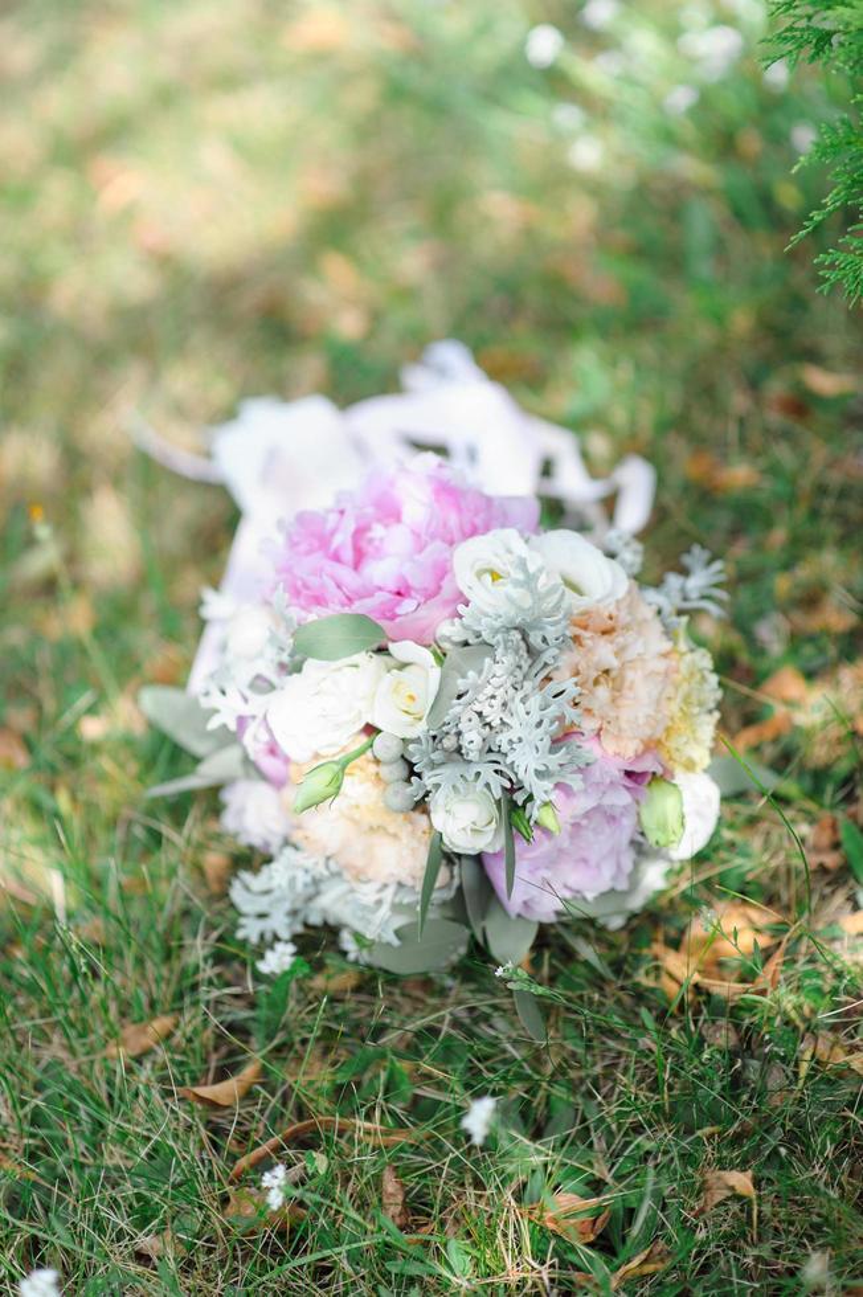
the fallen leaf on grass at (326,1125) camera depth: 72 cm
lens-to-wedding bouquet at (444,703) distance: 67 cm
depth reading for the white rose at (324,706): 69 cm
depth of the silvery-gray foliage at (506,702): 67 cm
